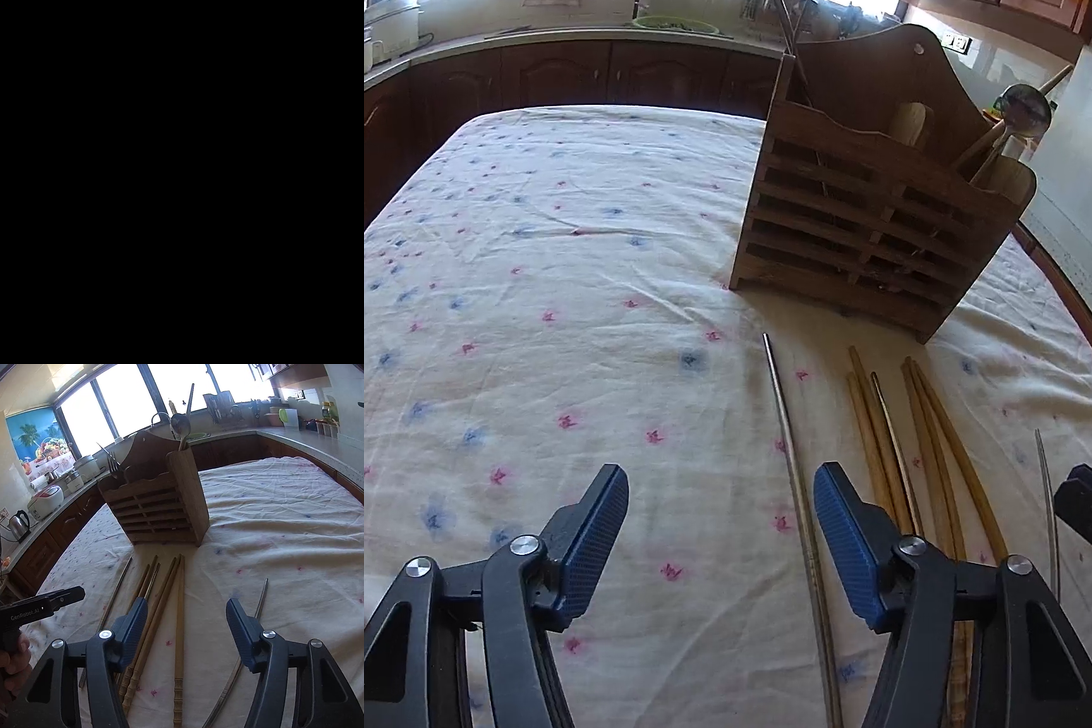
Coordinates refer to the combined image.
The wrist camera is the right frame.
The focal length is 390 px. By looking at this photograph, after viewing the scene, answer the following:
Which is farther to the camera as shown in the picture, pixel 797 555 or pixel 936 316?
pixel 936 316

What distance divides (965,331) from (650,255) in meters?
0.243

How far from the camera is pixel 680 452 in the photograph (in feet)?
0.533

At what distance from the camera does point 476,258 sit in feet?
0.674

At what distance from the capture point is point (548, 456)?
147mm

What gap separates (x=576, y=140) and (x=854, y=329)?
327 mm

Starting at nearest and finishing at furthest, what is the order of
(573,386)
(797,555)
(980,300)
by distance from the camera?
1. (797,555)
2. (573,386)
3. (980,300)

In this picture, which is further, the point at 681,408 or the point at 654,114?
the point at 654,114

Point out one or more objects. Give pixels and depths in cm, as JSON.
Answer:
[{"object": "metal chopstick", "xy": [787, 430], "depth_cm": 18.0}, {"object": "slatted wooden utensil holder", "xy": [862, 227], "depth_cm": 19.0}, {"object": "flowered tablecloth", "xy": [515, 335], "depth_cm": 17.8}]

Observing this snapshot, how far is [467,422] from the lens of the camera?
5.71 inches

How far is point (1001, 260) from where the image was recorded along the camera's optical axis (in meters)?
0.383

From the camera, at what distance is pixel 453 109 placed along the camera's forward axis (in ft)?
2.778

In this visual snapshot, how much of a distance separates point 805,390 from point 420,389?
0.643 ft

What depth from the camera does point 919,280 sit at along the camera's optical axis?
0.211 m

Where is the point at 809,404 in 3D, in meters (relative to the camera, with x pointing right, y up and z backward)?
(0.041, -0.020, -0.193)

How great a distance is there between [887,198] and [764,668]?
8.54 inches

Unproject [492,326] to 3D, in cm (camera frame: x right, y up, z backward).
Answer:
(-12.4, 2.0, -17.8)

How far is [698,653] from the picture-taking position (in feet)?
0.371
